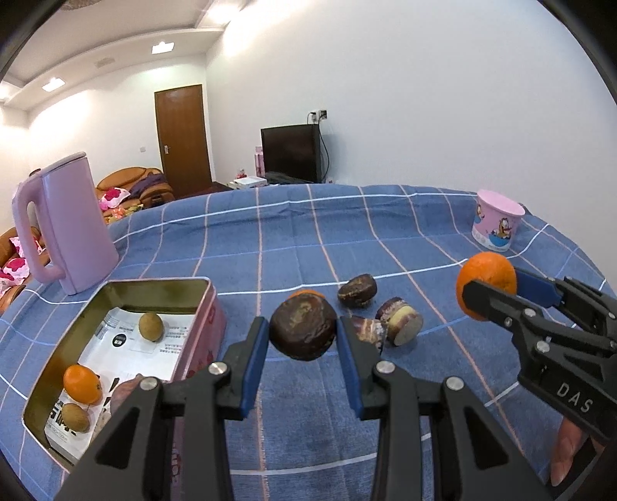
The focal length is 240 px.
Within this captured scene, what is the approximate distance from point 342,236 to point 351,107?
1311 mm

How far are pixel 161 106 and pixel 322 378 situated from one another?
4.512 metres

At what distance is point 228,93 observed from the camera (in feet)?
8.239

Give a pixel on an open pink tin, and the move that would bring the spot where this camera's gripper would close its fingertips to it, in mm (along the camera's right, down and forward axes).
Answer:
(208,308), offset (-75, 2, 47)

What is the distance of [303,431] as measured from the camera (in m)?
0.125

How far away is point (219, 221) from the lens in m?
0.363

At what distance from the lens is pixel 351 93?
1177mm

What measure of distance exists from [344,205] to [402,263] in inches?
5.64

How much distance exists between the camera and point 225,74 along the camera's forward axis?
237.9cm

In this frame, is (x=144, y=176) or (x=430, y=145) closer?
(x=430, y=145)

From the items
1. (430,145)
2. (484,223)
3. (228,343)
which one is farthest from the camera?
(430,145)

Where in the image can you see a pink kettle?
[66, 224]

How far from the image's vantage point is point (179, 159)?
11.368ft

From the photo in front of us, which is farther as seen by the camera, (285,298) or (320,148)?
(320,148)

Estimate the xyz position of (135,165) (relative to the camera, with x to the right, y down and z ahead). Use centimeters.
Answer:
(-277.3, -163.6, 297.9)

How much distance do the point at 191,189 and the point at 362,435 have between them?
14.804 ft

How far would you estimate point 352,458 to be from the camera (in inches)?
4.16

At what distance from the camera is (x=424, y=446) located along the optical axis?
10.4cm

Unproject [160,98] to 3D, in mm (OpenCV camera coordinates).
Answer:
(-2395, -2792, 2717)

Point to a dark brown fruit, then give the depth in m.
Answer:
(303, 330), 0.115 m
